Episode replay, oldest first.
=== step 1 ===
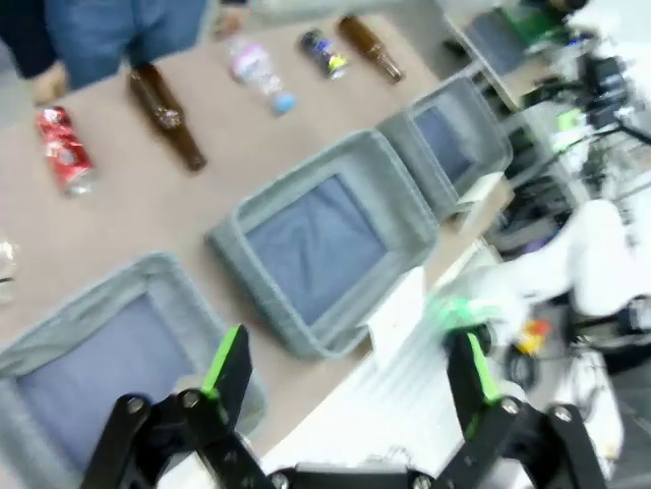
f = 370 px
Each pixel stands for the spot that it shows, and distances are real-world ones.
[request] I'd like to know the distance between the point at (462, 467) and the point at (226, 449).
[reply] 58mm
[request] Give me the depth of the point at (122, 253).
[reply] 413mm
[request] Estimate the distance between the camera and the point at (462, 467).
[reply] 72mm
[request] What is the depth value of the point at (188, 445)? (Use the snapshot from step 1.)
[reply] 92mm
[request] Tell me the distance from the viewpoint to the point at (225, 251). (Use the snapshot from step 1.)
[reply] 456mm
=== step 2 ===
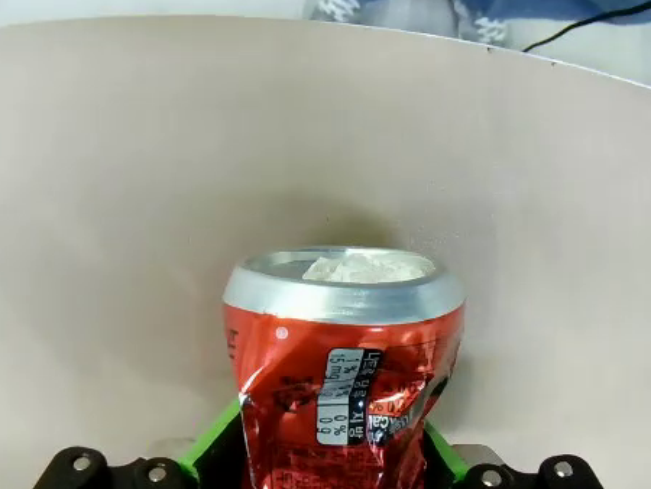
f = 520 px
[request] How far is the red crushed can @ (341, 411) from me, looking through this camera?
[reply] 99mm
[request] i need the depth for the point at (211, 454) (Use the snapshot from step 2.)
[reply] 108mm
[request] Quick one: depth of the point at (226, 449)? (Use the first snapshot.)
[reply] 81mm
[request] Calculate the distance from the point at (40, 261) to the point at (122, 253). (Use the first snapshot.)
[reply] 106mm
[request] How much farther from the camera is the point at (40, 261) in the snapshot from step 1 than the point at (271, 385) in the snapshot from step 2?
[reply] 250mm
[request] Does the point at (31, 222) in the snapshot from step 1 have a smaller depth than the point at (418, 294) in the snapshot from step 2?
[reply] no
